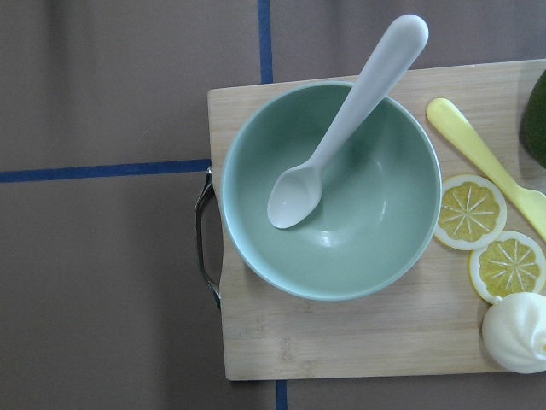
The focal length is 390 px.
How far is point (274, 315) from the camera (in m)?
0.322
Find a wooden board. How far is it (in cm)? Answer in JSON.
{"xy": [341, 342], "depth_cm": 31.9}
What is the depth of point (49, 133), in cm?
35.2
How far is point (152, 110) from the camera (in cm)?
34.4
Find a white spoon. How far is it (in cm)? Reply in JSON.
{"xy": [349, 111], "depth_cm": 24.1}
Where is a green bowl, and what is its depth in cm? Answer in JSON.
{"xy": [375, 213], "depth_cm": 28.5}
